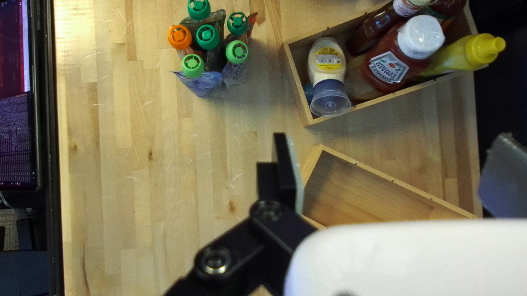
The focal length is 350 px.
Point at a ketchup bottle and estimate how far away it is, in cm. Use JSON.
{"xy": [395, 61], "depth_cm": 50.0}
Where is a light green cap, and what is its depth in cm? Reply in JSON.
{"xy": [192, 63], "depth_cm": 48.8}
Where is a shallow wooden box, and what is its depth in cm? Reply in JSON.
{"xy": [295, 47], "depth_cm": 60.6}
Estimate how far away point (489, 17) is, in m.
0.808
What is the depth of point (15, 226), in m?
1.494
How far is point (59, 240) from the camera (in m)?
0.623
